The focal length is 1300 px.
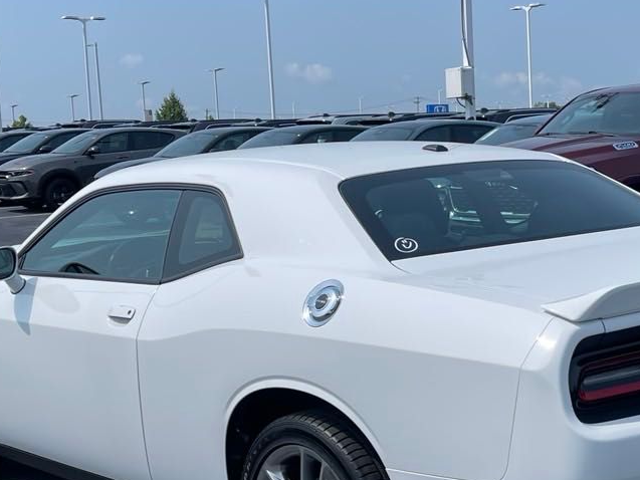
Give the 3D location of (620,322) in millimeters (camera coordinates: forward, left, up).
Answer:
(3384, -793, -218)

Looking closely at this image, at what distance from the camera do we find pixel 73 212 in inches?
209

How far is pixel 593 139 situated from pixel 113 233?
875cm

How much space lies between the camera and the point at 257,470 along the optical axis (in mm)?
4122

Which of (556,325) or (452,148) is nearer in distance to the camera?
(556,325)

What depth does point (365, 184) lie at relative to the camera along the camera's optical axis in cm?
449

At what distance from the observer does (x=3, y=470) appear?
6.27 m

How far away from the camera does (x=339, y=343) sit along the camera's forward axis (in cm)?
379

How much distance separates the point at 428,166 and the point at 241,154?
76 cm

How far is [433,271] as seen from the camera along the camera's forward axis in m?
3.98

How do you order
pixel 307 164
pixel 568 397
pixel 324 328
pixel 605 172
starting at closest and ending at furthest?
1. pixel 568 397
2. pixel 324 328
3. pixel 307 164
4. pixel 605 172

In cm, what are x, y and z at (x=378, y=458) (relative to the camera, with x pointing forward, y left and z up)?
(377, -17, -64)

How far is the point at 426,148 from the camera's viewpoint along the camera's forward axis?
16.7 feet

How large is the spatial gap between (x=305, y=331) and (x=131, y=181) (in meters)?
1.41

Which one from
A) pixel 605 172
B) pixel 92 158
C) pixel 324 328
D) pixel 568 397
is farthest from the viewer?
pixel 92 158

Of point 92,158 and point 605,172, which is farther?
point 92,158

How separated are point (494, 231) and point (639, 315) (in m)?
1.13

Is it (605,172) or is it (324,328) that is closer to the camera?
(324,328)

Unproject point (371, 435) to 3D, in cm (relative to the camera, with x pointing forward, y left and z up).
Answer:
(372, -15, -56)

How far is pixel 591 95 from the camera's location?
14171 mm

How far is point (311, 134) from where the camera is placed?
22970 mm

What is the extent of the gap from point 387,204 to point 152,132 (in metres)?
23.5

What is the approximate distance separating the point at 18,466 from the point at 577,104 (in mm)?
9261
